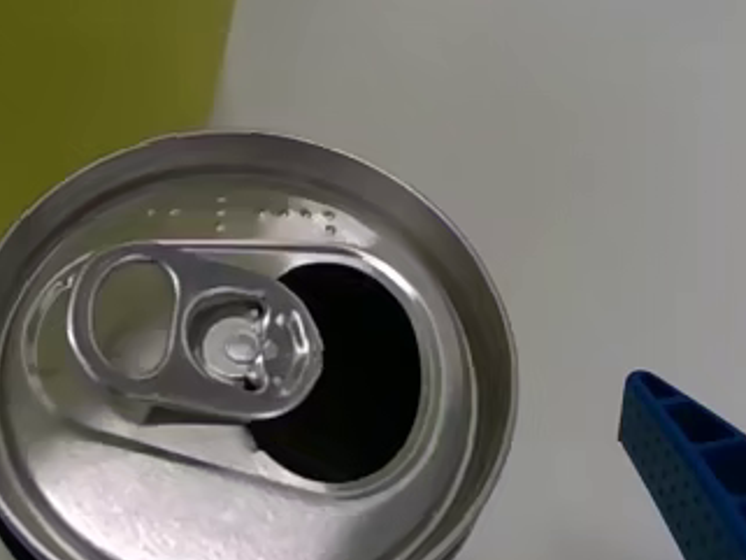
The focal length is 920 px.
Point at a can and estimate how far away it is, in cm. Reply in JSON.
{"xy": [212, 440], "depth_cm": 8.4}
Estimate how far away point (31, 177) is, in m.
0.20
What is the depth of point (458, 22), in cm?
29.0
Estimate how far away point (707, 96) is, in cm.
27.6
